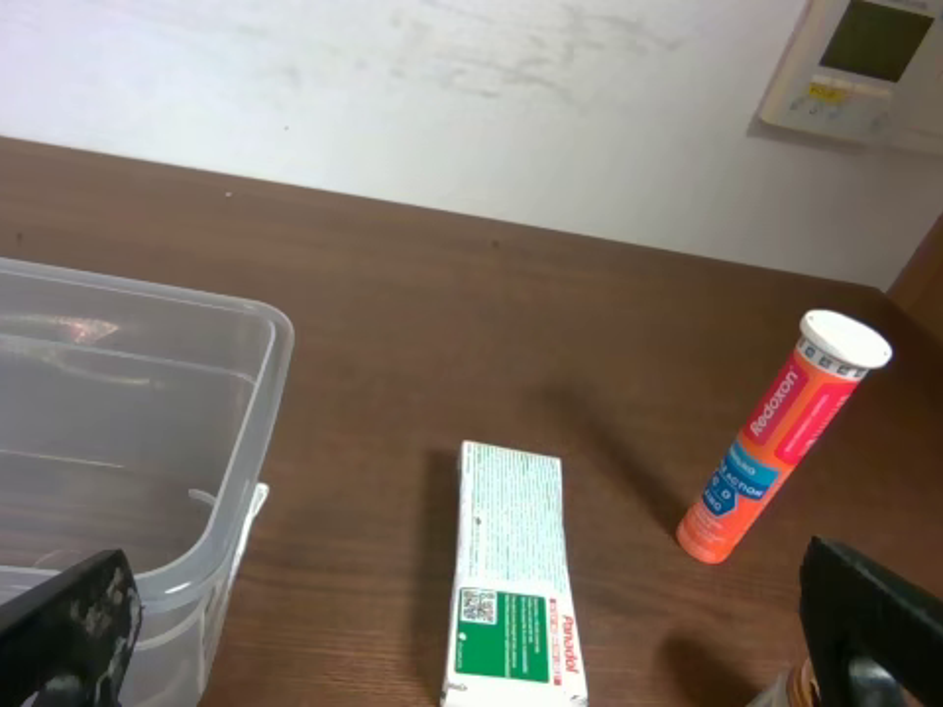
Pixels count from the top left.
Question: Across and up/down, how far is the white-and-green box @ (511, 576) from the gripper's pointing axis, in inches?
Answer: right by 1.1 inches, down by 4.6 inches

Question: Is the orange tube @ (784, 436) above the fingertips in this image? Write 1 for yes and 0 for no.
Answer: 1

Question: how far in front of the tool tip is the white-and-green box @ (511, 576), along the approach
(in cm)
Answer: 12.3 centimeters

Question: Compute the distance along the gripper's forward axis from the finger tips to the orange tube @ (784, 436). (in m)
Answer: 0.163 meters

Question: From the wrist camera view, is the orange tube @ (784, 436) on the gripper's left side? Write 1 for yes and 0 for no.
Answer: 0

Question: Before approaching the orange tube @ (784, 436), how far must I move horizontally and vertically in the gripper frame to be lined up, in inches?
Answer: right by 5.8 inches, down by 3.0 inches

